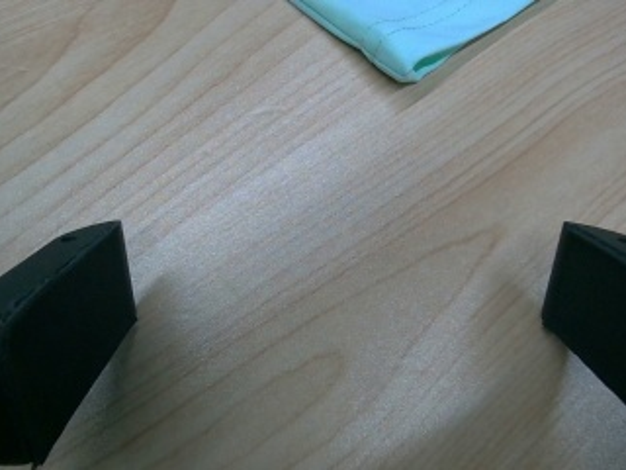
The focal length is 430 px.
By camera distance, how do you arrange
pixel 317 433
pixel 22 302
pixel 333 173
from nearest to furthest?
pixel 22 302, pixel 317 433, pixel 333 173

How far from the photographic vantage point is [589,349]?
0.254 ft

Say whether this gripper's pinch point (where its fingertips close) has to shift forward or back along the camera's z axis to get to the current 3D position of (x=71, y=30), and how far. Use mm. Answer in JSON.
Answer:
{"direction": "forward", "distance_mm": 18}

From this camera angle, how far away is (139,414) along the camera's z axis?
86 millimetres

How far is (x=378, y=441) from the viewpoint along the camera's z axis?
8.5cm

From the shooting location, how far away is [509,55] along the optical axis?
5.10 inches

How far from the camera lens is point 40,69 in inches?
4.86

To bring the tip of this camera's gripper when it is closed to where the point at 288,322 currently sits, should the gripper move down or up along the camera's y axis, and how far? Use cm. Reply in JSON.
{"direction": "down", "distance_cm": 1.7}

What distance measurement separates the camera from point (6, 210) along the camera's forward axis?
0.104m

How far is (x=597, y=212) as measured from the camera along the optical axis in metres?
0.108

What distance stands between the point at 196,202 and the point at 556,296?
0.083 meters

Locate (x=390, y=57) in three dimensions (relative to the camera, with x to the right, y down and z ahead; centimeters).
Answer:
(2.1, -4.9, 11.7)

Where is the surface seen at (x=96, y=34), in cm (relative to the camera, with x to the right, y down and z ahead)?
(-6.7, -6.2, 13.0)

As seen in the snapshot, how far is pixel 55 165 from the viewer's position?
0.361ft

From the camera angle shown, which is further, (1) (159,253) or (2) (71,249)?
(1) (159,253)

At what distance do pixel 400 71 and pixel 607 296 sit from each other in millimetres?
75

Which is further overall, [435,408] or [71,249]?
[435,408]

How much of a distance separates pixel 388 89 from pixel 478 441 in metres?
0.092

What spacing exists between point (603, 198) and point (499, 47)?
55mm

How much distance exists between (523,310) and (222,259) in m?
0.070

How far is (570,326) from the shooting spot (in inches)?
3.20

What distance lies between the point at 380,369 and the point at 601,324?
0.042 m

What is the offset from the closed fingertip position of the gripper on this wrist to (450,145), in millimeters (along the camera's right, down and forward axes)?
(30, -26, 4)

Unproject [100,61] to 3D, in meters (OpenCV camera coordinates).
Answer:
(-0.064, -0.052, 0.125)

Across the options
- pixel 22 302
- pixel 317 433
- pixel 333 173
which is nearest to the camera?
pixel 22 302

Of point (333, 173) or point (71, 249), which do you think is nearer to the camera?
point (71, 249)

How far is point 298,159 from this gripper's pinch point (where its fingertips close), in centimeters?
2.5
